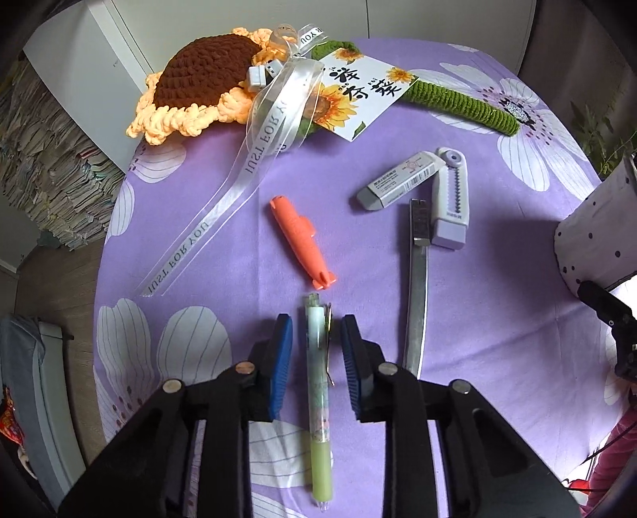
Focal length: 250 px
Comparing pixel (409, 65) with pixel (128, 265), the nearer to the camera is pixel (128, 265).
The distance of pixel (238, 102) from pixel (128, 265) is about 0.177 metres.
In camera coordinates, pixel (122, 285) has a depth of 0.160 metres.
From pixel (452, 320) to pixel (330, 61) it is 0.239 metres.
